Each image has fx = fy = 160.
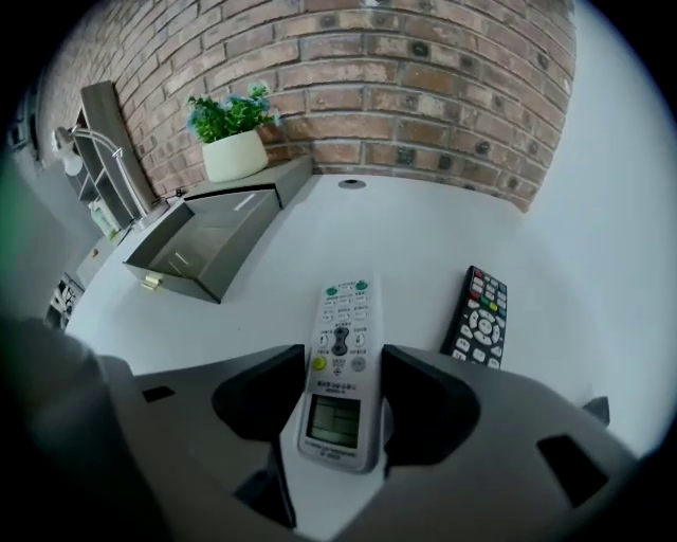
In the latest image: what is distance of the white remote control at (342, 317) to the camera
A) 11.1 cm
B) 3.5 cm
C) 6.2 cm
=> A
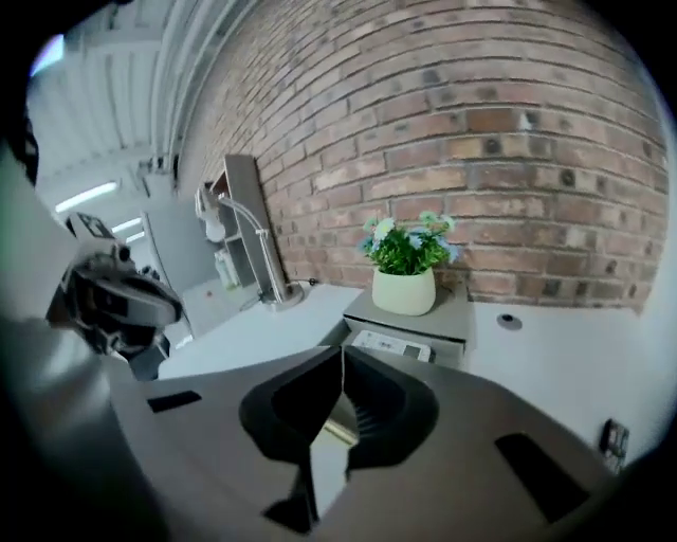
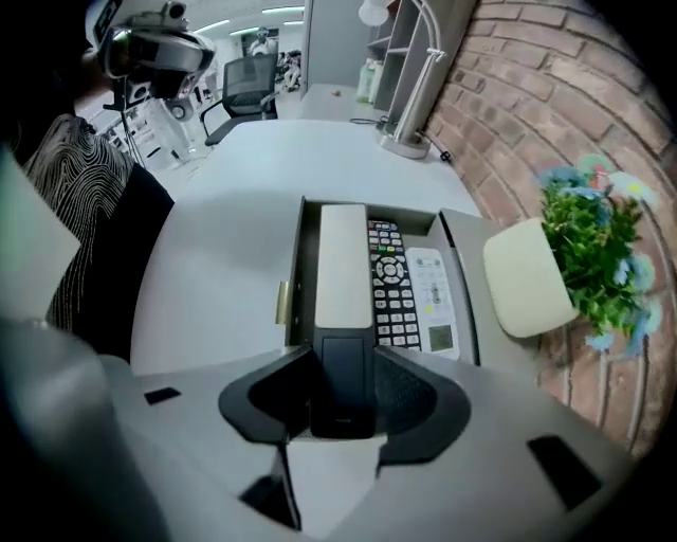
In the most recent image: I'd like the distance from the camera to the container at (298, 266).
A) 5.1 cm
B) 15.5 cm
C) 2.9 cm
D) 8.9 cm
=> B
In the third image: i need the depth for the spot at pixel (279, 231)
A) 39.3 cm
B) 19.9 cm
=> B
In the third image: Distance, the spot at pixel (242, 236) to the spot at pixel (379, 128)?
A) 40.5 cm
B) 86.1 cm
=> A
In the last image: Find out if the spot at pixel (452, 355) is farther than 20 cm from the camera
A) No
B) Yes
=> A
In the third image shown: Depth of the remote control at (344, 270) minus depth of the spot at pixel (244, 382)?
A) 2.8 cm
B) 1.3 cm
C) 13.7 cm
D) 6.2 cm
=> D
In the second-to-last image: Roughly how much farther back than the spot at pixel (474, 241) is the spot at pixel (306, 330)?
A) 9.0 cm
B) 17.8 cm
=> A
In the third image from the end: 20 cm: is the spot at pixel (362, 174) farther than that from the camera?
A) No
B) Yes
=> B
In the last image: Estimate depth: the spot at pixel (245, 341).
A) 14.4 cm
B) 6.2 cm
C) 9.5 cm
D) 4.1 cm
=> A
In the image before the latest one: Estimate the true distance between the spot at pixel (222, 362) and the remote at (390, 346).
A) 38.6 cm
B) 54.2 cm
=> A
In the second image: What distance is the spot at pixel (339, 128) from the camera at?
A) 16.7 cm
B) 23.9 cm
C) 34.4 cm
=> C
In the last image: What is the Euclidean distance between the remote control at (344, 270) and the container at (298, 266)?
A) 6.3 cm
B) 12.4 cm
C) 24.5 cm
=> A
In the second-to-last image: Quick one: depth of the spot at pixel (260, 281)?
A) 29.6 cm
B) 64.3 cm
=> B
